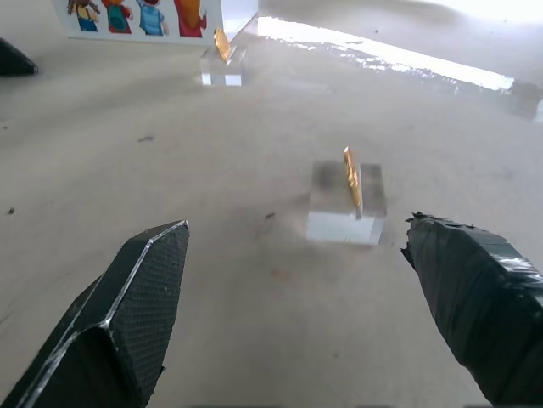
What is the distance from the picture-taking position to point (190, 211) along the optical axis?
6.15 inches

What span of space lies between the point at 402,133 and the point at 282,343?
0.153 m

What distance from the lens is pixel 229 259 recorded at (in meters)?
0.136

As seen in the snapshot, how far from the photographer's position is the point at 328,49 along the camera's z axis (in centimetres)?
30.9

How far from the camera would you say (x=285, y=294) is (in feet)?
0.410

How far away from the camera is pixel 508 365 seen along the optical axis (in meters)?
0.061

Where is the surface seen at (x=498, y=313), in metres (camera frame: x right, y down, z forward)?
(0.044, 0.021, 0.063)

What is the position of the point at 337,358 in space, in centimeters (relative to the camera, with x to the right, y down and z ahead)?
(2.3, 4.9, 10.7)

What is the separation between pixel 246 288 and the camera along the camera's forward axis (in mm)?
126

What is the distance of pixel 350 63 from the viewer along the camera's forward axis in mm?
286

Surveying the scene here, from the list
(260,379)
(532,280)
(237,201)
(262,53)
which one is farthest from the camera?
(262,53)

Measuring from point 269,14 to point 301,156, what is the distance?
0.935 ft

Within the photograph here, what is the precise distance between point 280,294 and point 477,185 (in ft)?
0.393

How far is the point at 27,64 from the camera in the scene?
26.0 cm

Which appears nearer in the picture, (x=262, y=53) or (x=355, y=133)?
(x=355, y=133)

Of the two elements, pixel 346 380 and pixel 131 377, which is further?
pixel 346 380

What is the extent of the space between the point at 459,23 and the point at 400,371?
0.417 meters
